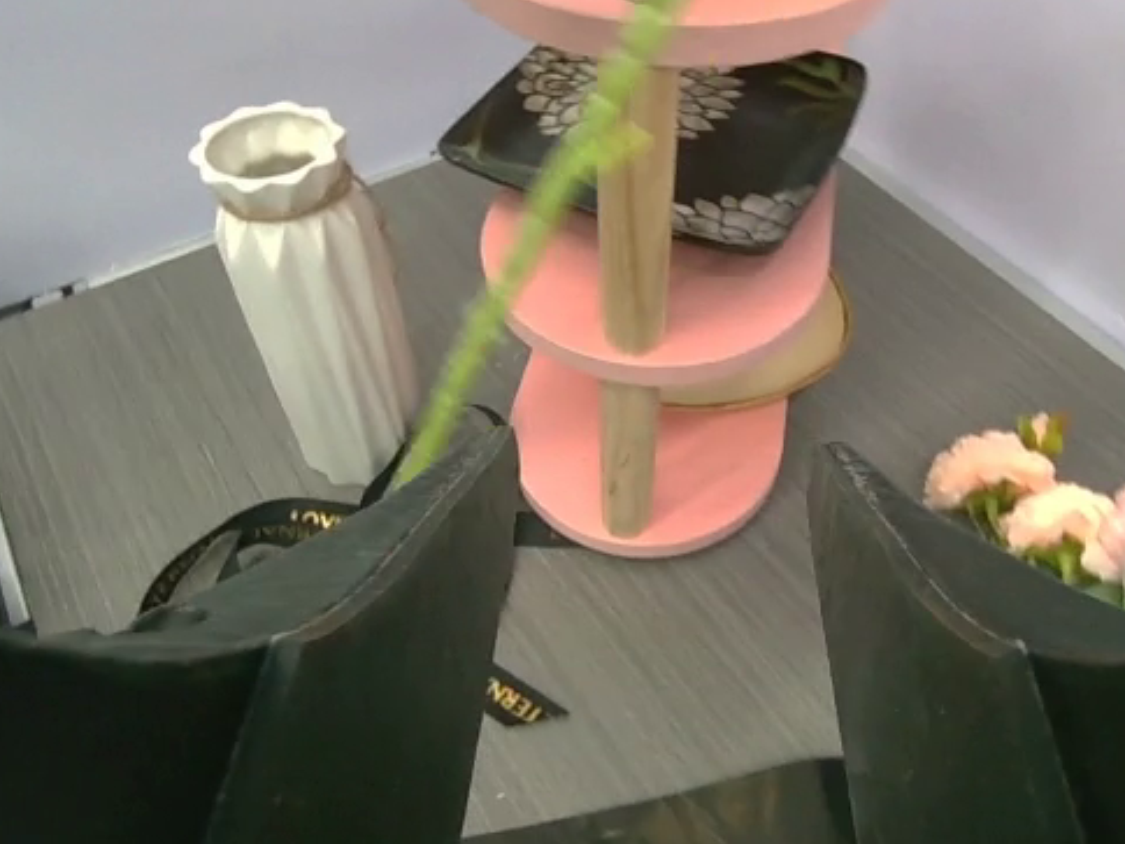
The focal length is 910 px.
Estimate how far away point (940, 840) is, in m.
0.079
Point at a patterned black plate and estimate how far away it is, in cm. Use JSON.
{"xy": [761, 129], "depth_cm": 51.3}
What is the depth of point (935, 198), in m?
0.825
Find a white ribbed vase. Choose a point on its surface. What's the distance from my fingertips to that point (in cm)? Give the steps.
Where the fingertips would meet: at (658, 460), depth ≈ 14.9 cm
White ribbed vase: at (303, 245), depth ≈ 44.2 cm
Ahead = object depth − fingertip depth = 44.2 − 14.9 = 29.3 cm
Right of the fingertips ≈ -17.9 cm
Down from the fingertips ≈ -6.9 cm
Total distance = √(ahead² + right² + down²) = √(29.3² + (-17.9)² + (-6.9)²) = 35.0 cm
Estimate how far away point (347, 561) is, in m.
0.091
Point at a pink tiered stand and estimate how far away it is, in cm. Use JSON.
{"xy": [628, 315], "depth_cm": 39.5}
